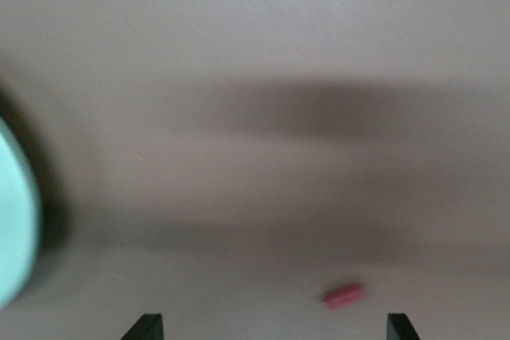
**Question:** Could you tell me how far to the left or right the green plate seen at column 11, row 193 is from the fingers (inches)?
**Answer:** Something like 6.6 in left.

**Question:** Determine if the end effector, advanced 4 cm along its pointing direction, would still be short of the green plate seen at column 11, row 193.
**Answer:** yes

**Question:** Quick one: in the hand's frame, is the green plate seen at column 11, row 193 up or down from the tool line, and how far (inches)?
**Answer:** Go 1.8 in up.

